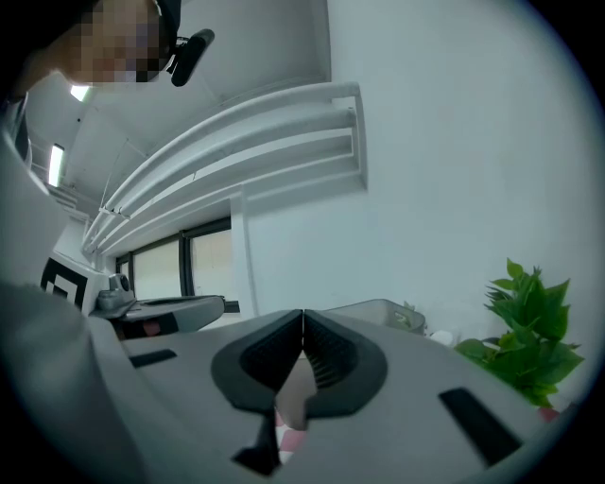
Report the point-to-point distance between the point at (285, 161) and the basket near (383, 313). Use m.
1.049 meters
